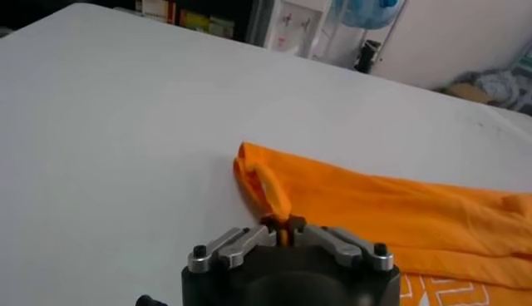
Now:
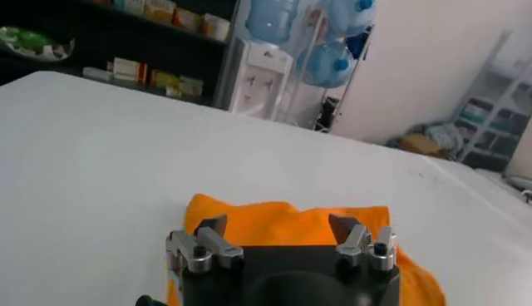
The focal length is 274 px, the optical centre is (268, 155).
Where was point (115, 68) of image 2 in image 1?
[143, 8]
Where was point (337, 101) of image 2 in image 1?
[377, 45]
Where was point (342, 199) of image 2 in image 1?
[399, 145]
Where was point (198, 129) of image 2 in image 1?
[243, 67]
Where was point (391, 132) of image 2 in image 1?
[433, 82]
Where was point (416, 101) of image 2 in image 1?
[468, 46]
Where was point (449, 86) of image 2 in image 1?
[514, 25]
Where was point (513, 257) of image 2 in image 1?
out of view
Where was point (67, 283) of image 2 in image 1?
[139, 213]
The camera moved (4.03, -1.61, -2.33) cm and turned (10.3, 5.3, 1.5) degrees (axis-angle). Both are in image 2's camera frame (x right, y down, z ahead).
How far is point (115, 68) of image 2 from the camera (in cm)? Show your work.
In image 1: (143, 8)
Lens distortion: small
Without the rotation = (143, 8) rotated by (-10.3, -5.3, -1.5) degrees = (119, 65)
Parallax in x = 119 - 115 = 4 px, too small to triangulate
Depth by eye ≈ 157.4 cm
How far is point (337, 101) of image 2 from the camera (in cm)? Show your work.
In image 1: (377, 45)
Lens distortion: small
Without the rotation = (377, 45) rotated by (-10.3, -5.3, -1.5) degrees = (342, 99)
Parallax in x = 342 - 337 = 5 px, too small to triangulate
Depth by eye ≈ 200.5 cm
